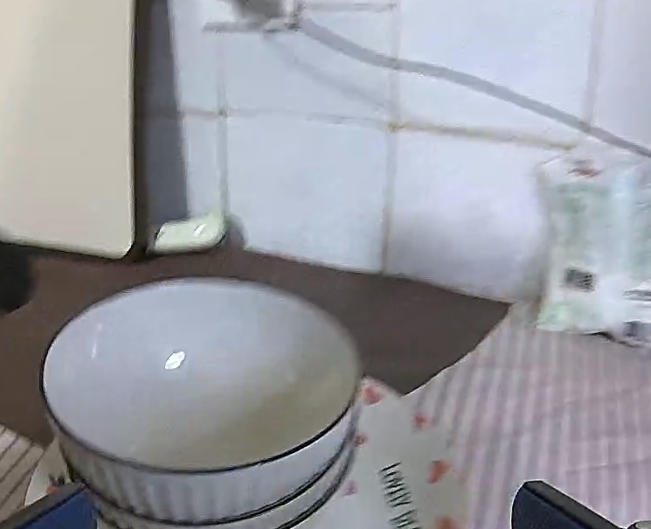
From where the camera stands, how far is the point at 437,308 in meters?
0.509

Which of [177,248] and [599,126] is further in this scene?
[177,248]

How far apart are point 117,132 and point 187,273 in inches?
5.41

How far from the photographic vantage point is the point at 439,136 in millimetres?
503

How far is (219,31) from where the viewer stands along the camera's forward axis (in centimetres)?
52.1

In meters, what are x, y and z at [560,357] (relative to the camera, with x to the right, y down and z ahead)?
(0.172, 0.065, 0.449)

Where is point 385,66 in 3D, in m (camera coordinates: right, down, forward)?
(0.047, -0.155, 0.492)

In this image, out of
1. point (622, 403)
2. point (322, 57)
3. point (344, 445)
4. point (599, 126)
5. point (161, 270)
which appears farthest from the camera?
point (161, 270)

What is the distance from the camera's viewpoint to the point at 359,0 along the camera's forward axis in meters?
0.475

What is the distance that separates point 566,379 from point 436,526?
20.5 centimetres

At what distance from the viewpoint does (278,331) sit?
0.276 meters

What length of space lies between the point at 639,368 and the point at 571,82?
217 mm

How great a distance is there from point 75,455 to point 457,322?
1.137ft

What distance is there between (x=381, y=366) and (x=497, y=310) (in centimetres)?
12.5

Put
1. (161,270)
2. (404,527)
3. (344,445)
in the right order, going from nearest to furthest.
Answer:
(344,445), (404,527), (161,270)

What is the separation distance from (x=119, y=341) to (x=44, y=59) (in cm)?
38.7

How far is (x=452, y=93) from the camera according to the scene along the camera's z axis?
1.587ft

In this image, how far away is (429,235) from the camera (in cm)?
54.0

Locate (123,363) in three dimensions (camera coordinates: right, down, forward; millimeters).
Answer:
(-85, 40, 261)

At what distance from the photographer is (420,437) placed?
0.311 metres

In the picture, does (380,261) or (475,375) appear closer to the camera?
(475,375)

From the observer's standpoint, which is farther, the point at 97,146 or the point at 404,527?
the point at 97,146

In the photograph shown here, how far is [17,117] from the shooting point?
560 millimetres
